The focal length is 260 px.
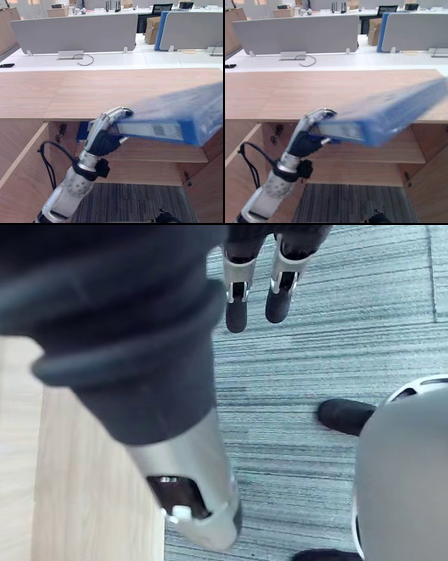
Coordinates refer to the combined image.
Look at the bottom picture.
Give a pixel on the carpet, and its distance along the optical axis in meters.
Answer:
(344,344), 0.564 meters

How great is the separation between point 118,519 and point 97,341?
0.641 metres

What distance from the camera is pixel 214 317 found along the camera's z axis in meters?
0.067

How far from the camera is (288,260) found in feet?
0.437

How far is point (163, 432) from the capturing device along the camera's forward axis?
0.259 ft

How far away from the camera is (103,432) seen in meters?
0.615

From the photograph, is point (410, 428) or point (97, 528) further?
point (97, 528)

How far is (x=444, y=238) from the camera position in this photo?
531 mm

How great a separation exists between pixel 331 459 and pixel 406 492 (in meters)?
0.406

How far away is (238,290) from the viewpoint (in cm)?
15.9

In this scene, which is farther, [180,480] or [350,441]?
[350,441]

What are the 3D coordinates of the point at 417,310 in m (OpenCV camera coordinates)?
(0.377, -0.163, 0.533)

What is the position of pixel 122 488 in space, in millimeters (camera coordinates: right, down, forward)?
(-237, 223, 585)

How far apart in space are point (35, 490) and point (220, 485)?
2.535 feet

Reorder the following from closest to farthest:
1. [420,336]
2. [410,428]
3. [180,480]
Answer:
[180,480] → [410,428] → [420,336]

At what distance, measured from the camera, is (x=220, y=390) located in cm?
62.6

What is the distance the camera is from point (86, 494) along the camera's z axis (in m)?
0.604
